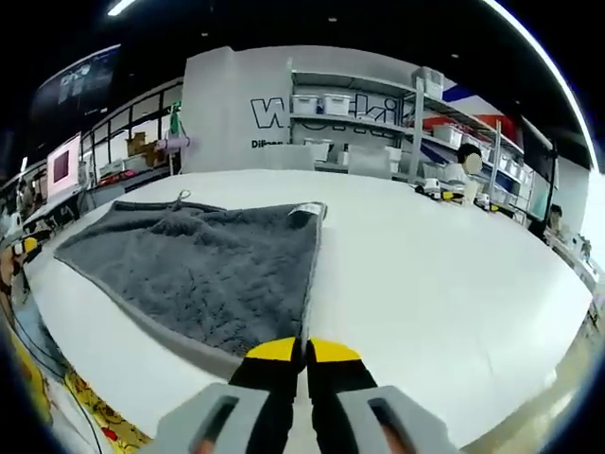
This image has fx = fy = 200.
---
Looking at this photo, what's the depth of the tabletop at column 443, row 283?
0.8ft.

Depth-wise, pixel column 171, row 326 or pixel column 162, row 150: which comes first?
Pixel column 171, row 326.

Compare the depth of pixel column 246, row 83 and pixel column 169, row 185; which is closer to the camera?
Pixel column 169, row 185.

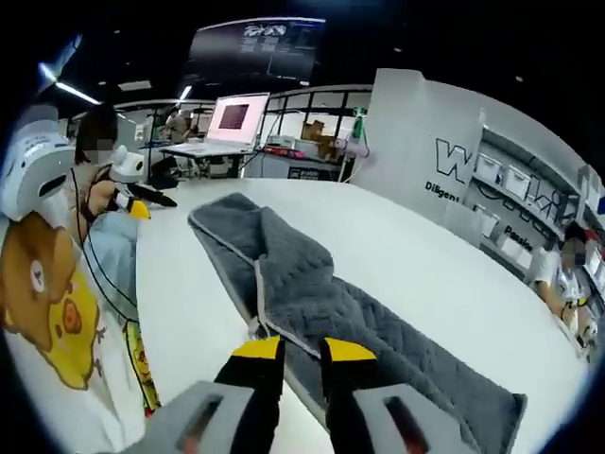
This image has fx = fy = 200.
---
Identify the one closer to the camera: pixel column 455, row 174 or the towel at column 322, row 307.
The towel at column 322, row 307.

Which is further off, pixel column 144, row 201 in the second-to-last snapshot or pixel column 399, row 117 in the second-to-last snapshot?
Pixel column 399, row 117 in the second-to-last snapshot.

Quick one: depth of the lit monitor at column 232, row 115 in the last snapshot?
2.3ft.

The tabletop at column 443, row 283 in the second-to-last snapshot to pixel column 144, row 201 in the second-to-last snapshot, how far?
2.9ft.

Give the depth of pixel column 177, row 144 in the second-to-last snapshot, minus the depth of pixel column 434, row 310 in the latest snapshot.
5.4ft.

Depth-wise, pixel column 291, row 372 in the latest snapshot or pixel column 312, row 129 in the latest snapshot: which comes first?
Pixel column 291, row 372 in the latest snapshot.

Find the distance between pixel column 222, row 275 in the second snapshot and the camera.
0.8ft.

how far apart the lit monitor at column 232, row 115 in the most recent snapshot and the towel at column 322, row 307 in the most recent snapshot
2.8ft.

